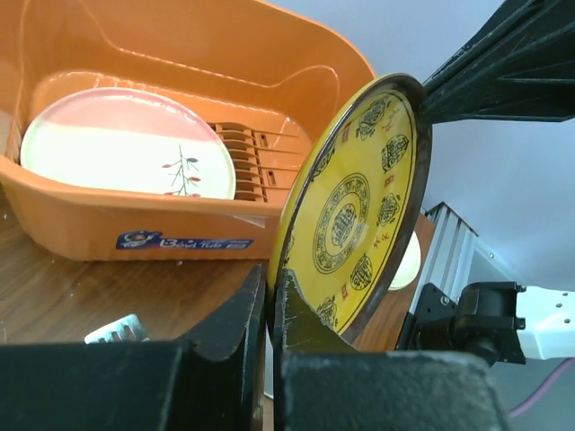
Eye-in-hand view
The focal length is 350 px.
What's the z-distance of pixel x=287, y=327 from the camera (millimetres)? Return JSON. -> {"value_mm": 85}
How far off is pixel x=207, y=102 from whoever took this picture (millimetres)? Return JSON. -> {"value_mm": 482}
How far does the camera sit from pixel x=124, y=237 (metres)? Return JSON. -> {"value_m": 0.276}
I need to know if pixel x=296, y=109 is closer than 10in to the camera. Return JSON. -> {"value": false}
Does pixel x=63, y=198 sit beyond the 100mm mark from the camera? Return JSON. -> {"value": true}
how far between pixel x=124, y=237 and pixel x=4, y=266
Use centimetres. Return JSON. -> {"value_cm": 12.9}
